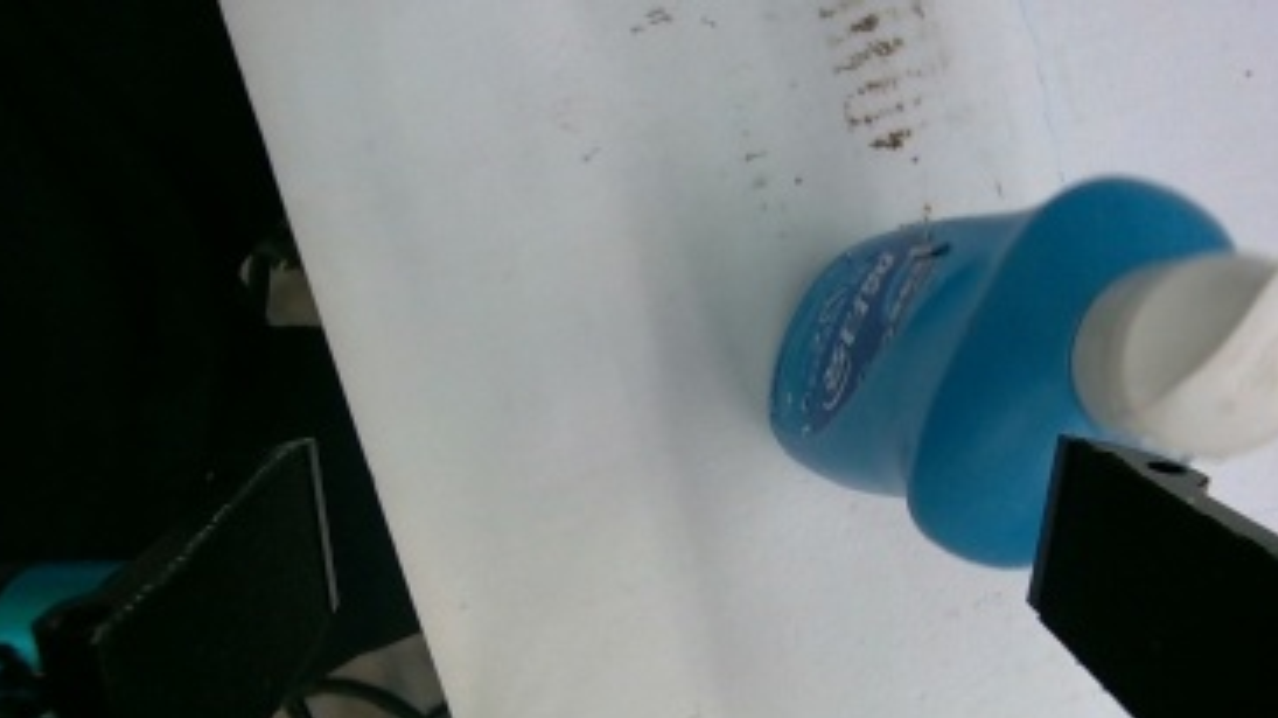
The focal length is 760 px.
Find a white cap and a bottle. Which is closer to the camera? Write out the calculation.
White cap: pixel (1209, 337), depth ~ 11.3 cm
Bottle: pixel (992, 334), depth ~ 14.7 cm
Compare the depths: 11.3 < 14.7
Closer: white cap
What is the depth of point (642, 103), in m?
0.298
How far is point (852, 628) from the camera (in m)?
0.317
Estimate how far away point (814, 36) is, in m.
0.295
